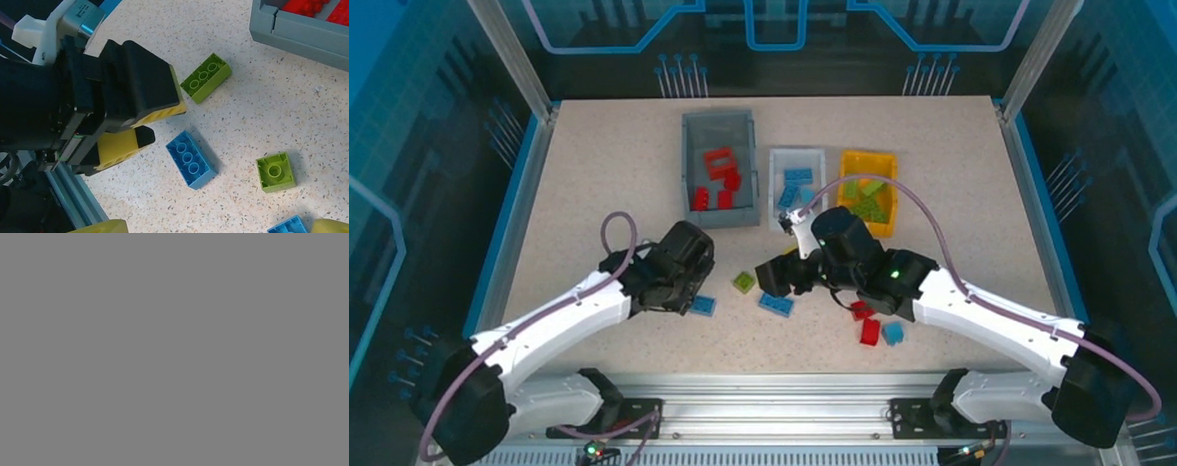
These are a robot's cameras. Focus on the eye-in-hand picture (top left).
1. Tell me how far the end effector's fingertips are from the grey bin at (317, 30). (in cm) Tell me briefly.
From the fingertips, the distance to the grey bin at (317, 30) comes to 23.8 centimeters.
